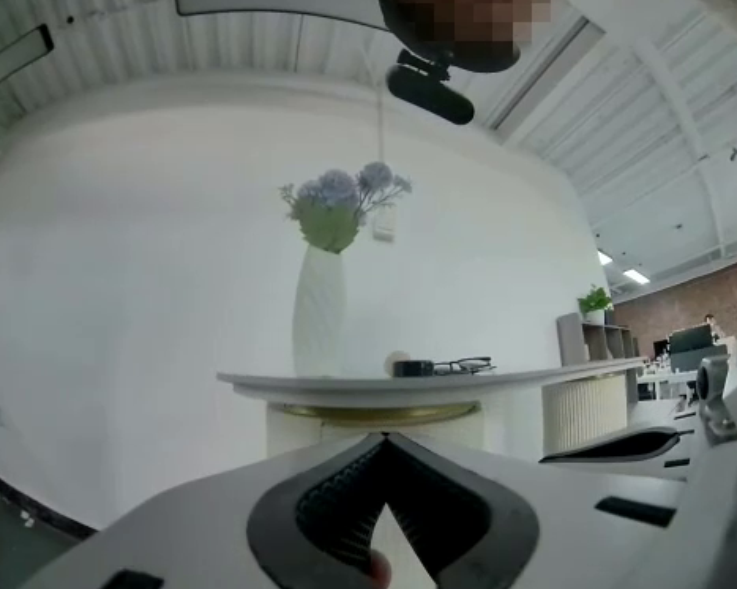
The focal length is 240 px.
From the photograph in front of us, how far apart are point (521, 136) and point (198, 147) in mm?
2075

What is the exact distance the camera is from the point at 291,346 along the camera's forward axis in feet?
2.454

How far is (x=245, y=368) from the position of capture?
68.9 cm

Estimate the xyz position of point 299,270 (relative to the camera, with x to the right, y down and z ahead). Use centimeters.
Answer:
(-24.9, -8.6, 83.9)

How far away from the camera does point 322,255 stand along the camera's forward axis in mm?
337

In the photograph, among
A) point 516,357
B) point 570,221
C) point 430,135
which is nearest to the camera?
point 516,357

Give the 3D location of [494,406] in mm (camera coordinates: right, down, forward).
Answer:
(526, 465, 846)

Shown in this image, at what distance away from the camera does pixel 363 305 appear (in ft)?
2.808

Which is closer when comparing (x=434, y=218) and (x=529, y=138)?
(x=434, y=218)

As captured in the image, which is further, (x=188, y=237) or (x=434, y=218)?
(x=434, y=218)

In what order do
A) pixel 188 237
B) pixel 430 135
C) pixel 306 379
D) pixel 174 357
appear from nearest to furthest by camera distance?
pixel 306 379 → pixel 174 357 → pixel 188 237 → pixel 430 135

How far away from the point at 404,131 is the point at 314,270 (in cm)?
135.8

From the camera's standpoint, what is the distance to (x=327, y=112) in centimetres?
116.5

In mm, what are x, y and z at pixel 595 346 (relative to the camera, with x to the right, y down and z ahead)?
(1341, 286, 1034)

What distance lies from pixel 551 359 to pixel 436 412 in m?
1.171

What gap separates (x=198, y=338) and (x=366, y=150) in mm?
1116

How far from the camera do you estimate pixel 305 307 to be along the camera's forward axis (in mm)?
310

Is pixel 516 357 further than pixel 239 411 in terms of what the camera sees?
Yes

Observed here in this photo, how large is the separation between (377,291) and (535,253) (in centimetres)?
104.8

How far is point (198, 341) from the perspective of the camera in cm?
67.6

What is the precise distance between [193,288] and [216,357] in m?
0.257

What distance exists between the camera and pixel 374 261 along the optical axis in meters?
0.926

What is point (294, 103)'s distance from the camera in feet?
3.739
